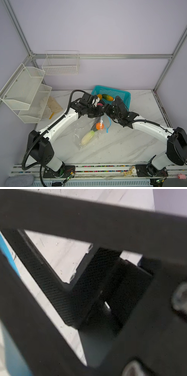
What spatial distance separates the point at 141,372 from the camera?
0.067m

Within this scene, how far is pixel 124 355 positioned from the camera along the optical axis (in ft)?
0.236

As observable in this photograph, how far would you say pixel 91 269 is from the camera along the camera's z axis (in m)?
0.147

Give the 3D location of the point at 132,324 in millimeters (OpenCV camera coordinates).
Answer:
(9, 9, 72)

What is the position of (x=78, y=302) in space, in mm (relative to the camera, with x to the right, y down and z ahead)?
(-10, 10, 149)

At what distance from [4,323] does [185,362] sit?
4.2 cm

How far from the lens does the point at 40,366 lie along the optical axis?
68mm

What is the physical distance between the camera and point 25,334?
0.067 metres

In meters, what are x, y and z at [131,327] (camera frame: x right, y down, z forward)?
(0.009, 0.010, 0.073)

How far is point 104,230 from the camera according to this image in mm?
64

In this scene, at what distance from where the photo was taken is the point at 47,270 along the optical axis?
143mm

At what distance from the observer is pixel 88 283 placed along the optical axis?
5.81 inches

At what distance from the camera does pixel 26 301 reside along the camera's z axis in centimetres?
6.7
